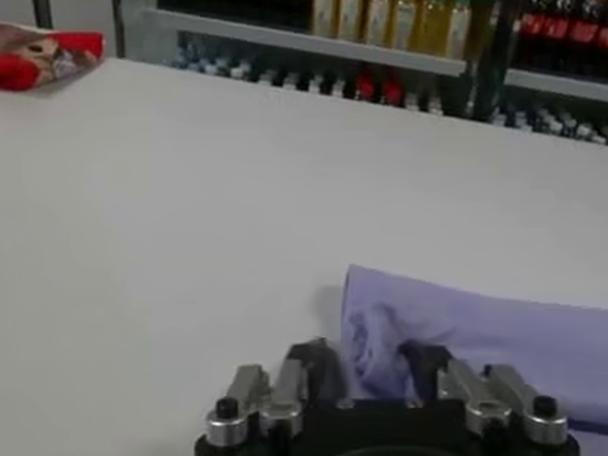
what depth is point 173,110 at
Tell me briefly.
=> Approximately 49.4cm.
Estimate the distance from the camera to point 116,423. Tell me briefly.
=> 20.1cm from the camera.
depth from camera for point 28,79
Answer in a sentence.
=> The camera is 47.0cm from point 28,79.
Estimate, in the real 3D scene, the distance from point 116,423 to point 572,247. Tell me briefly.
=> Just about 33.7cm.
